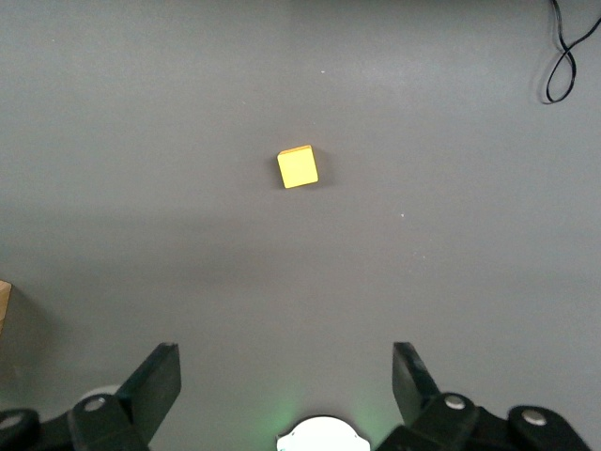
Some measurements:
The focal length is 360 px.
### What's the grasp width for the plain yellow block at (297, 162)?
50 millimeters

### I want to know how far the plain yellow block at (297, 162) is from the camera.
524 millimeters

